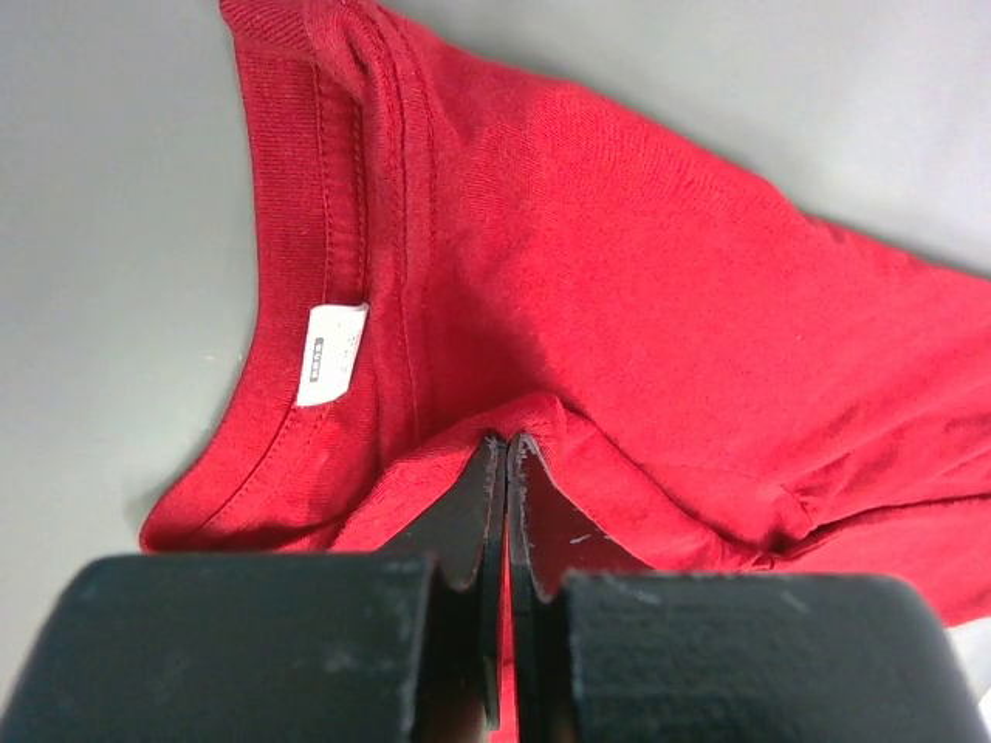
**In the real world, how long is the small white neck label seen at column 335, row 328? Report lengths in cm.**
2.6

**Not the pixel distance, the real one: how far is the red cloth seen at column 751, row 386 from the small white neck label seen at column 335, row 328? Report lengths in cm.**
16.5

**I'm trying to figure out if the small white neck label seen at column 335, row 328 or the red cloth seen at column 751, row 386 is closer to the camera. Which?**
small white neck label

